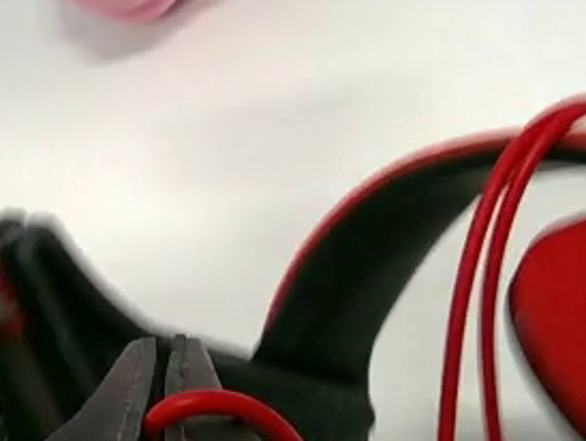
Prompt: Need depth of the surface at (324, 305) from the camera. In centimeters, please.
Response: Approx. 22 centimeters.

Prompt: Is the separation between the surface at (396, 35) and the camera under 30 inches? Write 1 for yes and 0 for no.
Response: 1

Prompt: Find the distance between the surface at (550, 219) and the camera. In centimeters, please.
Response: Approx. 33 centimeters.

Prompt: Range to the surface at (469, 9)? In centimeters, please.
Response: Approx. 39 centimeters.

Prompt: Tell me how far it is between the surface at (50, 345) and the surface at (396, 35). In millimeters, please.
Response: Approx. 272 millimeters.

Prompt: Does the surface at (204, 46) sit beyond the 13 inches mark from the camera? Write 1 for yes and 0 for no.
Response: 1

